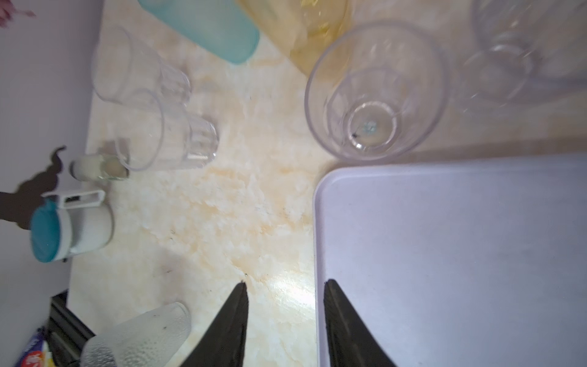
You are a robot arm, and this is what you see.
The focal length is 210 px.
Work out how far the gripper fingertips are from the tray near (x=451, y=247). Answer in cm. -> 16.8
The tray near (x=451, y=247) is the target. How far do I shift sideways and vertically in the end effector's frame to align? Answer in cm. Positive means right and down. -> (14.6, 4.6)
